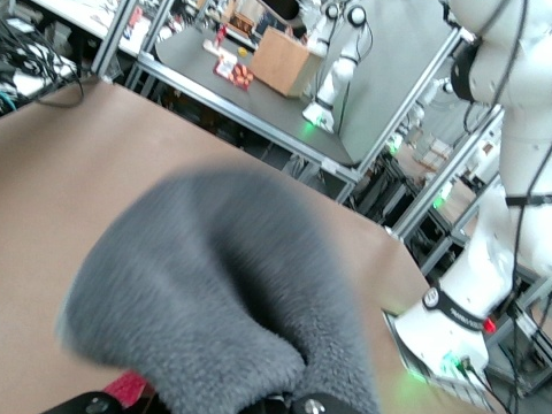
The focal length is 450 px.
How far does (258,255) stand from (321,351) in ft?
0.112

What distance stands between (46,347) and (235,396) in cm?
48.5

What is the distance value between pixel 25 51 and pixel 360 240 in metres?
1.155

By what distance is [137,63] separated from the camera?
2.058 meters

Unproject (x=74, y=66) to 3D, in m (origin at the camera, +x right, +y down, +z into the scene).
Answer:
(-0.614, -0.429, 1.298)

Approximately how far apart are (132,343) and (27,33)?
1388 mm

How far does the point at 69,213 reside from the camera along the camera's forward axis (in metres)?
0.724

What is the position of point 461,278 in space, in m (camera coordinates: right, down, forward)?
(0.420, 0.163, 1.046)

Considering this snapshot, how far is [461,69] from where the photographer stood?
0.738 meters

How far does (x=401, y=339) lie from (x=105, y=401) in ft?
3.535

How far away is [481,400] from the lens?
105.9 cm

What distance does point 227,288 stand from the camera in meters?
0.129

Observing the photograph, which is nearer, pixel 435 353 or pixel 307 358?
pixel 307 358

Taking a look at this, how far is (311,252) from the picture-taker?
146 millimetres

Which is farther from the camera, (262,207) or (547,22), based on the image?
(547,22)

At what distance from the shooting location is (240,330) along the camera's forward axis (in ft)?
0.391

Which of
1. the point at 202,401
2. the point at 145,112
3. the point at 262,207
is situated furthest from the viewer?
the point at 145,112

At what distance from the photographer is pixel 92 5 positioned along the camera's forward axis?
2.303m

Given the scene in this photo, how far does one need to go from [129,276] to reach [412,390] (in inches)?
37.21

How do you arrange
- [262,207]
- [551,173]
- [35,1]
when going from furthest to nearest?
1. [35,1]
2. [551,173]
3. [262,207]

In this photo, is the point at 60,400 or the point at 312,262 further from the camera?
the point at 60,400

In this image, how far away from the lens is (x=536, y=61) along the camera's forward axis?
672mm

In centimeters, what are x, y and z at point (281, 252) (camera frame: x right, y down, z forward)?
(0.1, 1.4, 14.4)
